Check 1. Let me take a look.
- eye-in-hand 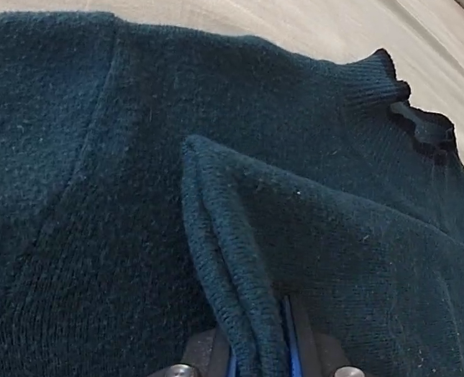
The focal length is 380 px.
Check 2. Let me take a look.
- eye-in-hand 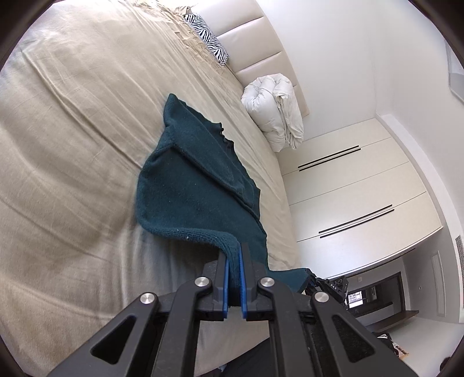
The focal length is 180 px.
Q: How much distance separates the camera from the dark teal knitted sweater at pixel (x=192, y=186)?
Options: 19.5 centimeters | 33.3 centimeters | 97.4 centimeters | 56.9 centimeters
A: 33.3 centimeters
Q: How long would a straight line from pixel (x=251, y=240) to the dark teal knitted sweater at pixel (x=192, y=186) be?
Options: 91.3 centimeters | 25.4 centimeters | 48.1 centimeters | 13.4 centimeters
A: 25.4 centimeters
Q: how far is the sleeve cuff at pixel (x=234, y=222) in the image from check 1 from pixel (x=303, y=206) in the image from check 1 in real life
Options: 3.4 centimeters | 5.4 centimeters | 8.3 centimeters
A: 3.4 centimeters
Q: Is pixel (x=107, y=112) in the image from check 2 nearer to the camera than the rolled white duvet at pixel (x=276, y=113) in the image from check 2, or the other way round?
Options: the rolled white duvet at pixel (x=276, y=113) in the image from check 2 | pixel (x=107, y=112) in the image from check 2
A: pixel (x=107, y=112) in the image from check 2
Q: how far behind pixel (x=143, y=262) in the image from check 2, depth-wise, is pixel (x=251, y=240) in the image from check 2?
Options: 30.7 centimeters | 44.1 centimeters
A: 30.7 centimeters
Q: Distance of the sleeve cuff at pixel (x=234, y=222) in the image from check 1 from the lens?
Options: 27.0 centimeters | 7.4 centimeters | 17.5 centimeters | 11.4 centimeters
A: 11.4 centimeters
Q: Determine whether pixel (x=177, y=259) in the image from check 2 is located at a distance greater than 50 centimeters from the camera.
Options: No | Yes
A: No
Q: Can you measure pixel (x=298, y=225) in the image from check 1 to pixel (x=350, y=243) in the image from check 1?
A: 2.8 centimeters
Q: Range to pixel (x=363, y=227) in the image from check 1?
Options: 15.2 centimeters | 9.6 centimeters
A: 15.2 centimeters
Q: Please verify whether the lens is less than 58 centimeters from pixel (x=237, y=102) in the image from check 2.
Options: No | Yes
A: No
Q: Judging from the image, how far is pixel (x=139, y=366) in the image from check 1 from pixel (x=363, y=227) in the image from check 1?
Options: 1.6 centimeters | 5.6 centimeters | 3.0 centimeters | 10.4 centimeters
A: 10.4 centimeters
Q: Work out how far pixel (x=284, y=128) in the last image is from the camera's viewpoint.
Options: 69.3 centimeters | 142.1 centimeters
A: 142.1 centimeters
